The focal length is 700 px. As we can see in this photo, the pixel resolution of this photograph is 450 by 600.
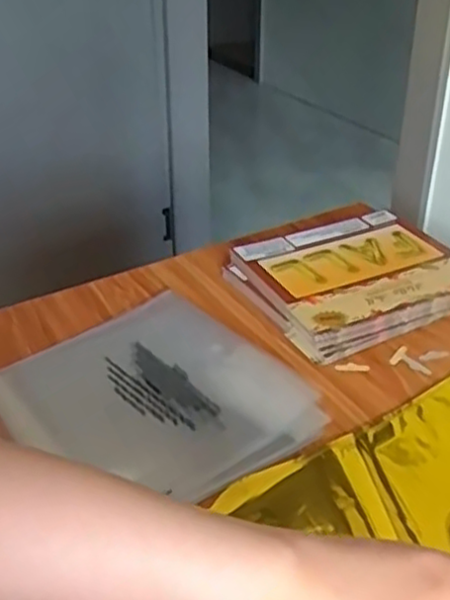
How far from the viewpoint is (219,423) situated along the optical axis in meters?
0.55

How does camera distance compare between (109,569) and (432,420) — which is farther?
(432,420)

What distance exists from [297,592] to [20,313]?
0.41 metres

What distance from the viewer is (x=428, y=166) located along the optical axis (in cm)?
97.9

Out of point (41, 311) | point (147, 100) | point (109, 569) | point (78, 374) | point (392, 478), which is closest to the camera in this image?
point (109, 569)

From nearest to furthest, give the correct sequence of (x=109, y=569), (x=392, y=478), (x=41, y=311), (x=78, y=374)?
(x=109, y=569), (x=392, y=478), (x=78, y=374), (x=41, y=311)

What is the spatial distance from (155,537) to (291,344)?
0.30m

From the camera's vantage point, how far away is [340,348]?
23.93 inches

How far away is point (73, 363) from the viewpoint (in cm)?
60.4

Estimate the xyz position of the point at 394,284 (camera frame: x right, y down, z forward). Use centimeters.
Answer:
(15.3, -1.5, 65.5)

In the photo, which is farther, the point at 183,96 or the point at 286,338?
the point at 183,96

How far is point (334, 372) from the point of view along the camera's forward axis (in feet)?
1.98

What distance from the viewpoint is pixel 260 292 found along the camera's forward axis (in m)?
0.68

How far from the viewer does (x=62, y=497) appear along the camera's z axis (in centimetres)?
35.3

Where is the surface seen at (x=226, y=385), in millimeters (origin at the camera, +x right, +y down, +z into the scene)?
(1, 69, 578)

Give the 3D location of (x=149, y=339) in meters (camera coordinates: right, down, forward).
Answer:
(-0.067, 0.035, 0.626)

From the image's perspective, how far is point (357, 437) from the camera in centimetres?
53.1

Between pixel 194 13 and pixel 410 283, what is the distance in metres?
1.17

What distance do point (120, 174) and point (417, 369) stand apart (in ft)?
4.36

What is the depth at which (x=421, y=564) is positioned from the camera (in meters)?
0.36

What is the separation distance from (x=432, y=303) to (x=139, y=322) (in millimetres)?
261

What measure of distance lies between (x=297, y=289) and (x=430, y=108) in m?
0.43
